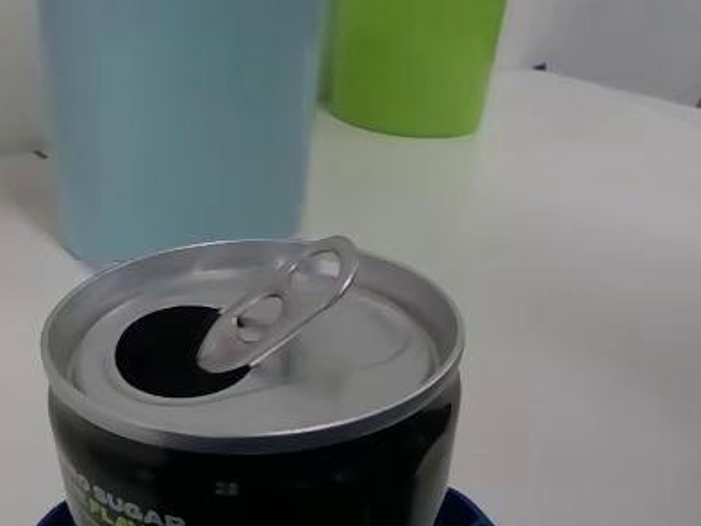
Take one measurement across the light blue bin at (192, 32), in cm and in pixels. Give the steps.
Physical span ≈ 14.1 cm
Endpoints: (41, 32), (320, 32)
Apparent span = 320 - 41 = 279 px
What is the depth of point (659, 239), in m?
0.469
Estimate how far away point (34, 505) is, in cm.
24.4
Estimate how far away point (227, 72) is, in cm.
33.6
